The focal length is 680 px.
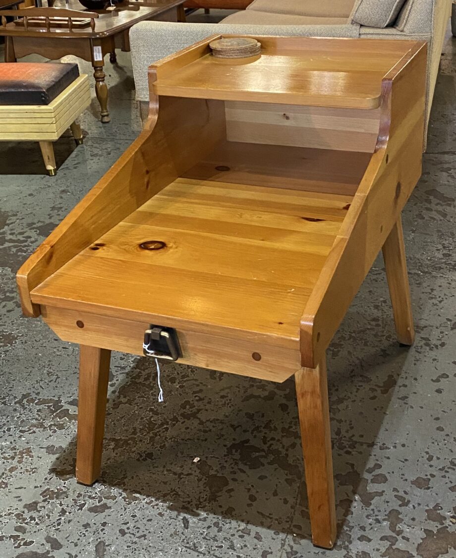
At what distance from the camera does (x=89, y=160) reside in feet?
10.7

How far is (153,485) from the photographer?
1.45 metres

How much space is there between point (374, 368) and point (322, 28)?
5.18 ft

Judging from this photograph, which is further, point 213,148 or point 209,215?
point 213,148

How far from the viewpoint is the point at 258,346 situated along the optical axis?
1053 mm

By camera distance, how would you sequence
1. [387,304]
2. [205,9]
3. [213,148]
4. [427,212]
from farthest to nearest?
1. [205,9]
2. [427,212]
3. [387,304]
4. [213,148]

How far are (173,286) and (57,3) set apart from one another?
4.60 m

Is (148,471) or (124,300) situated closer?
(124,300)

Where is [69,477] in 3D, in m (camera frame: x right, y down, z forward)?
(-0.35, 0.44, 1.49)

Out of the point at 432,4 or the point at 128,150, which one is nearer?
the point at 128,150

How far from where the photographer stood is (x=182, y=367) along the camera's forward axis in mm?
1818

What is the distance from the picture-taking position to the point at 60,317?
1.18 m

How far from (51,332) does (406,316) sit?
1014mm

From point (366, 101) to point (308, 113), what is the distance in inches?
18.6

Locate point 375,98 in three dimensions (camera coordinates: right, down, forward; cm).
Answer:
(26, -32, 121)

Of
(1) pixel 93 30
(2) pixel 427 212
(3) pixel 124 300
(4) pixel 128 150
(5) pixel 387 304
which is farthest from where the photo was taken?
(1) pixel 93 30

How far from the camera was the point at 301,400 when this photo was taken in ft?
3.77

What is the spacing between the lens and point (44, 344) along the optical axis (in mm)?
1954

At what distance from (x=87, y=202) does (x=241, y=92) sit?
0.35m

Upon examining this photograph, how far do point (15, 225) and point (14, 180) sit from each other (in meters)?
0.54

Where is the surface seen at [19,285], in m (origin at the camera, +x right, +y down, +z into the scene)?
(-0.35, 0.01, 1.14)

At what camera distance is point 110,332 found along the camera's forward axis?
1.16 m

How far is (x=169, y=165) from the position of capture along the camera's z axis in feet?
5.00
